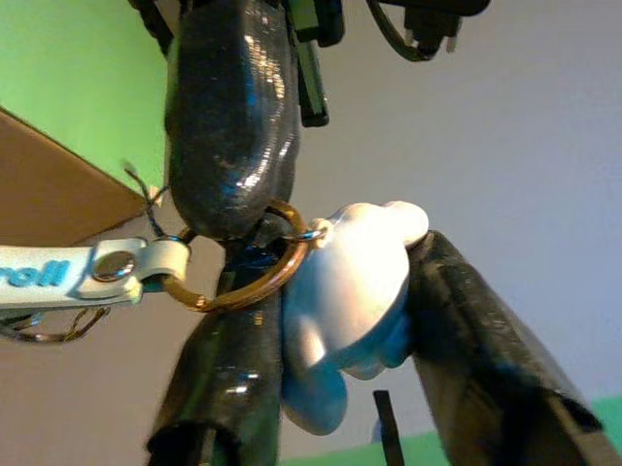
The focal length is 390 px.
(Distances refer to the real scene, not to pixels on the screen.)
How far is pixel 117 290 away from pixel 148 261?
0.035 ft

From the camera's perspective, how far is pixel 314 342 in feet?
0.231

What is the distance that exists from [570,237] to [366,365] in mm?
426

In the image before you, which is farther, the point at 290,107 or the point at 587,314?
the point at 587,314

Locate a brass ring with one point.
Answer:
(243,286)

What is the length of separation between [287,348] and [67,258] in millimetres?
55

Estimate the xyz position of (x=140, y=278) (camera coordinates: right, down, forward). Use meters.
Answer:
(-0.034, 0.010, 0.080)

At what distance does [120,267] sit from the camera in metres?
0.082

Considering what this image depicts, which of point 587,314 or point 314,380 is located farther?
point 587,314

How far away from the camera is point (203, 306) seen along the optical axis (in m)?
0.068

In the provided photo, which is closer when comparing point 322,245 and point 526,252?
point 322,245

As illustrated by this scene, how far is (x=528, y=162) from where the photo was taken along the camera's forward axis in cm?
46.2

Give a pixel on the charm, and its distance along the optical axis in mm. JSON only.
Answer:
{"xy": [350, 292], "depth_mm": 71}

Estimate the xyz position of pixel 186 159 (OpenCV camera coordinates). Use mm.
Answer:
(-23, -12, 72)

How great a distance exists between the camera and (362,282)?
0.072 metres

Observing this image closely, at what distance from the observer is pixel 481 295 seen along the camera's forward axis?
66 mm

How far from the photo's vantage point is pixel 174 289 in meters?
0.073

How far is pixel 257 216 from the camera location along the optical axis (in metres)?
0.073
